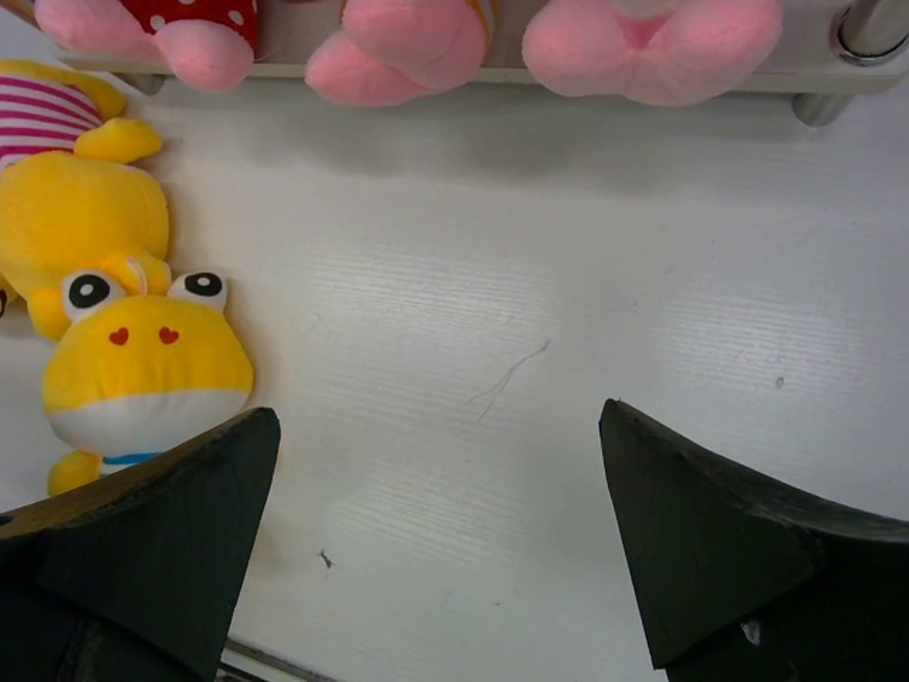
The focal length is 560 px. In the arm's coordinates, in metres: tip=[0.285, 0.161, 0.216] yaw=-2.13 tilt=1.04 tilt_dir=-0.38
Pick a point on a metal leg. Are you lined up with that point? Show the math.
Metal leg: at (869, 34)
Where the gripper would land, going straight down: (544, 420)
Offset right in the image ≈ 0.151 m
Offset up in the image ≈ 0.155 m
Image right, in the arm's axes = (cos(yaw), sin(yaw)) = (cos(-2.13), sin(-2.13)) = (-0.531, -0.848)
Image up, in the arm's axes = (-sin(yaw), cos(yaw)) = (0.848, -0.531)
Move = offset right × image right + offset up × image up = 0.151 × (-0.531, -0.848) + 0.155 × (0.848, -0.531) = (0.051, -0.210) m
New position = tip + move = (0.285, 0.161) + (0.051, -0.210) = (0.336, -0.049) m
Length of the move = √(0.051² + (-0.210)²) = 0.216 m
Lined up (within 0.02 m)? 0.216 ≥ 0.02, so no
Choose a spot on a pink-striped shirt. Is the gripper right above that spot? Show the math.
Pink-striped shirt: at (46, 114)
Where the gripper would land, going straight down: (544, 420)
Offset right in the image ≈ -0.311 m
Offset up in the image ≈ 0.203 m
Image right, in the arm's axes = (cos(yaw), sin(yaw)) = (cos(-2.13), sin(-2.13)) = (-0.531, -0.848)
Image up, in the arm's axes = (-sin(yaw), cos(yaw)) = (0.848, -0.531)
Move = offset right × image right + offset up × image up = -0.311 × (-0.531, -0.848) + 0.203 × (0.848, -0.531) = (0.337, 0.156) m
New position = tip + move = (0.285, 0.161) + (0.337, 0.156) = (0.622, 0.317) m
Length of the move = √(0.337² + 0.156²) = 0.371 m
Lined up (within 0.02 m)? 0.371 ≥ 0.02, so no
